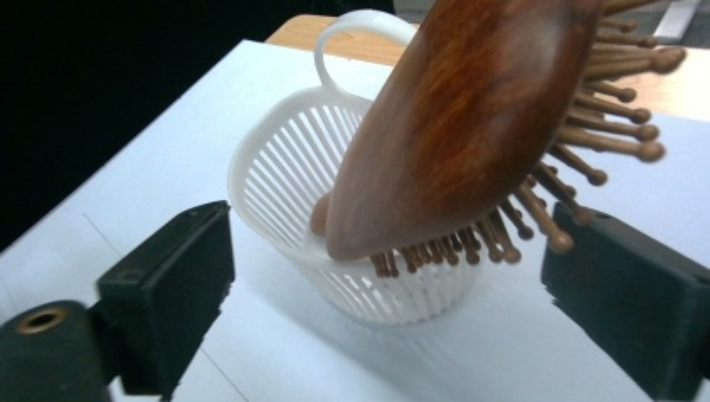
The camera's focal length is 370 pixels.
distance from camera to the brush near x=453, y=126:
0.052m
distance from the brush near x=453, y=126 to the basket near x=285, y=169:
0.198m
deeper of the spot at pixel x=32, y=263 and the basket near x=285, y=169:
the spot at pixel x=32, y=263
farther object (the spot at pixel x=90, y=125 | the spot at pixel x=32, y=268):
the spot at pixel x=90, y=125
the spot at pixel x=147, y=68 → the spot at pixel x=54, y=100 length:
0.243m
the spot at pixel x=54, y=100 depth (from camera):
0.924m
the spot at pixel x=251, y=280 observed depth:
0.272m
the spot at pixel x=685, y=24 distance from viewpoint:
1.075m
